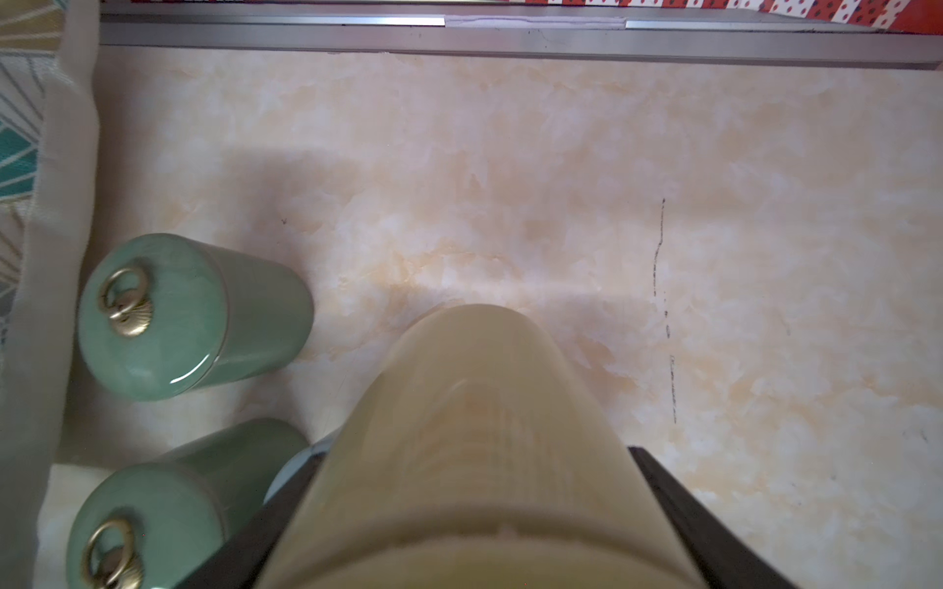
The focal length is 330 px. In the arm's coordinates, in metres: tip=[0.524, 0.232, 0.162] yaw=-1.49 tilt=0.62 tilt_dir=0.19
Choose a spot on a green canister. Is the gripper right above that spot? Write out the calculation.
Green canister: pixel (194, 313)
Spot straight below the gripper: (490, 400)
Error right in the picture ~ -0.143 m
Error up in the picture ~ 0.048 m
Picture right, in the arm's axes = (cos(yaw), sin(yaw)) = (cos(-1.49), sin(-1.49)) = (0.081, -0.997)
Picture up, in the arm's axes = (-sin(yaw), cos(yaw)) = (0.997, 0.081)
Move = error right * picture right + error up * picture up = -0.143 * (0.081, -0.997) + 0.048 * (0.997, 0.081) = (0.036, 0.146) m
New position = tip + move = (0.524, 0.232) + (0.036, 0.146) = (0.560, 0.378) m
Length of the move = sqrt(0.036**2 + 0.146**2) = 0.150 m
Lined up (within 0.02 m)? 0.150 >= 0.02, so no
